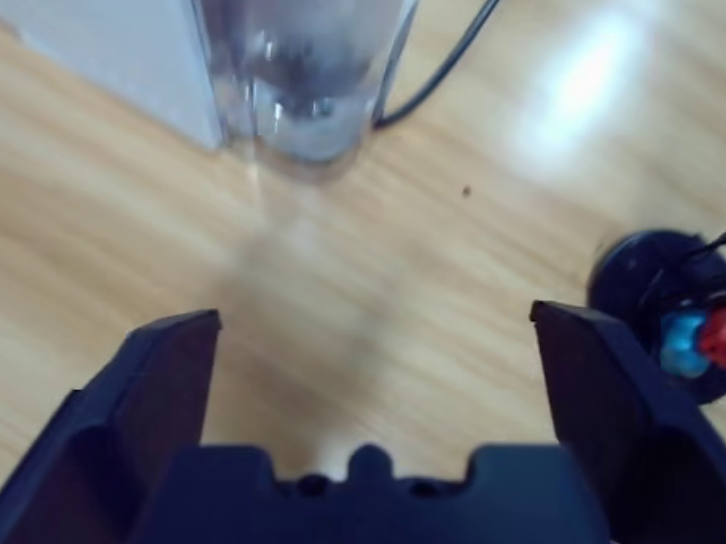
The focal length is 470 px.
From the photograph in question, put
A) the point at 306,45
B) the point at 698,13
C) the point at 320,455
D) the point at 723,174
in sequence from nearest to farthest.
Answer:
the point at 306,45
the point at 320,455
the point at 723,174
the point at 698,13

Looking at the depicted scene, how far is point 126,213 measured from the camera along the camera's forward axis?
257mm

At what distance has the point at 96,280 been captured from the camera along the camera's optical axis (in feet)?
0.802

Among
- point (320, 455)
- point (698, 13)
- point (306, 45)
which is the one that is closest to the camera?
point (306, 45)

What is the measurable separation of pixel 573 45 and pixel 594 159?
0.084 metres

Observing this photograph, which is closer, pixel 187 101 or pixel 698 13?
pixel 187 101

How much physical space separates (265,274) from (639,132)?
0.872 ft

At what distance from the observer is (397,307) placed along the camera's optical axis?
26.7cm

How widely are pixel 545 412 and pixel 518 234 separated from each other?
108 mm

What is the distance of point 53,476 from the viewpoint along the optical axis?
0.063 metres

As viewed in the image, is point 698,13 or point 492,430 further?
point 698,13

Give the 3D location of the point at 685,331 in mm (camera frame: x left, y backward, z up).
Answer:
(-175, -252, -32)

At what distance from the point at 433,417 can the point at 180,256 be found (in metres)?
0.161

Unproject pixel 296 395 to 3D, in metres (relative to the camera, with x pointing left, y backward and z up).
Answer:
(0.035, -0.243, -0.065)

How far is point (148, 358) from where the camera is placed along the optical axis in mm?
86

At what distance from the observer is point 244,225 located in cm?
26.6

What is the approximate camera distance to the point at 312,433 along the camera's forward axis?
0.239 meters

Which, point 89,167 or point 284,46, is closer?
point 284,46

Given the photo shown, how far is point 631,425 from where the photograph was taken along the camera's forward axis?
76 mm

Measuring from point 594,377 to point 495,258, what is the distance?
7.85 inches

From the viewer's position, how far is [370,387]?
0.822ft

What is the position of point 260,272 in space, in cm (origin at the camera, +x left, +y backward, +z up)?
(5.6, -26.0, -0.1)

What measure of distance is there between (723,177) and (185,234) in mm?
353
